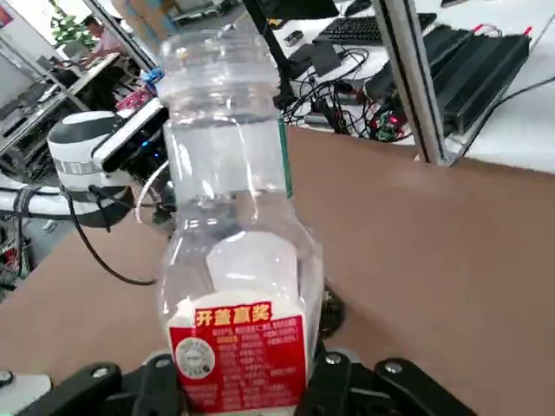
Prompt: Nearer to camera: the spot at (331, 301), or the spot at (246, 194)?
Response: The spot at (246, 194).

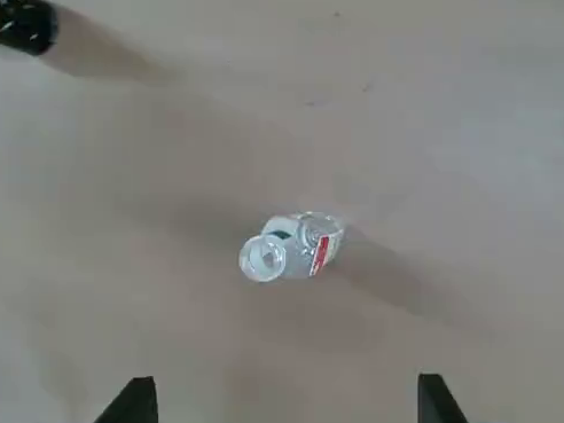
Prompt: Nearer to camera: the drink seen at (288, 248), or the spot at (504, 259)?
Response: The drink seen at (288, 248).

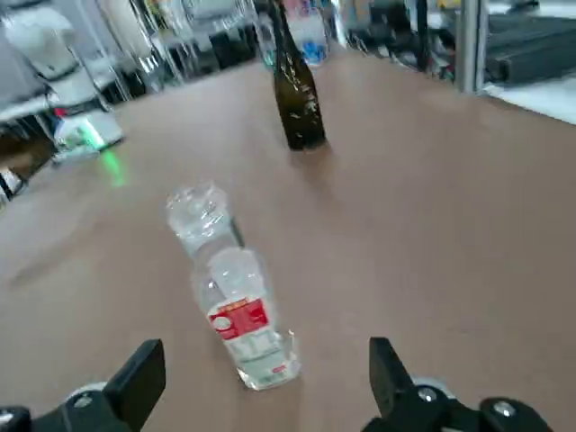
Prompt: Nearer to camera: the spot at (253, 301), or the spot at (522, 272)?
Response: The spot at (253, 301).

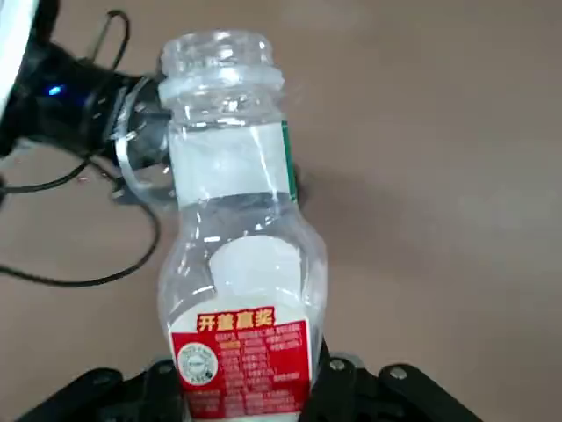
Prompt: Nearer to camera: the spot at (330, 321), or the spot at (147, 381)?
Response: The spot at (147, 381).

